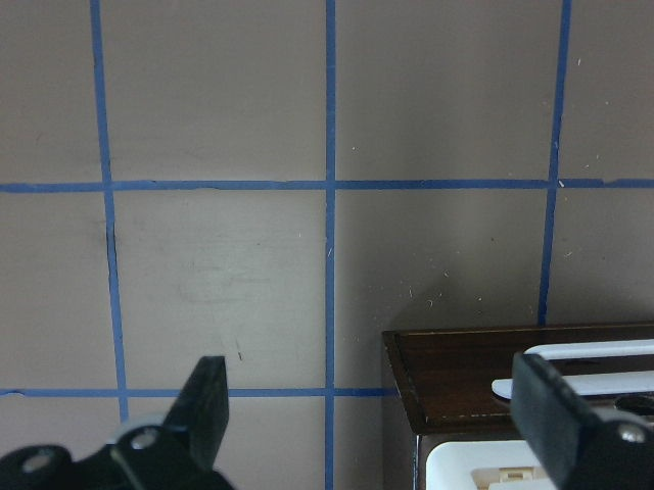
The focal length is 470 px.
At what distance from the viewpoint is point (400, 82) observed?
20.05 inches

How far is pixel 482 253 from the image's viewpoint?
0.525 metres

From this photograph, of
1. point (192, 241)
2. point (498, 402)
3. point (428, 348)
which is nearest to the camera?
point (498, 402)

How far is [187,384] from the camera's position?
11.9 centimetres

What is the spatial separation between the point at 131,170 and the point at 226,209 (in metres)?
0.112

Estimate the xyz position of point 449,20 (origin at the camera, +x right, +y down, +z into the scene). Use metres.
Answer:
(0.125, -0.238, 0.502)

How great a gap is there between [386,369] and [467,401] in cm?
12.0

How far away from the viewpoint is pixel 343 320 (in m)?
0.537

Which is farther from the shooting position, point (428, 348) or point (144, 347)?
point (144, 347)

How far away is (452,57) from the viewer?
506mm

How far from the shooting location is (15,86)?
0.509 m

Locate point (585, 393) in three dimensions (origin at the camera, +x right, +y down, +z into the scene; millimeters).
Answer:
(215, 127, 400)

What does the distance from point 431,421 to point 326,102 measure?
1.100 ft

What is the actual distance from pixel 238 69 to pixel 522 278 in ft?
1.266

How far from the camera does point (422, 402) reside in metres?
0.403

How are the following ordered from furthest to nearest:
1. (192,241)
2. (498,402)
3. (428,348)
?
(192,241) → (428,348) → (498,402)

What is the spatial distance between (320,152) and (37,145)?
1.017ft

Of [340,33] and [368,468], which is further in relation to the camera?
[368,468]

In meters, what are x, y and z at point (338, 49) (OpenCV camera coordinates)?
(0.008, -0.208, 0.505)

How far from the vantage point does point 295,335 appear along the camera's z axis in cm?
53.9

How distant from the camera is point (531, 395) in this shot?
124 millimetres

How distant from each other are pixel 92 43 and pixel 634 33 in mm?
580

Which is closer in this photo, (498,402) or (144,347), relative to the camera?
(498,402)
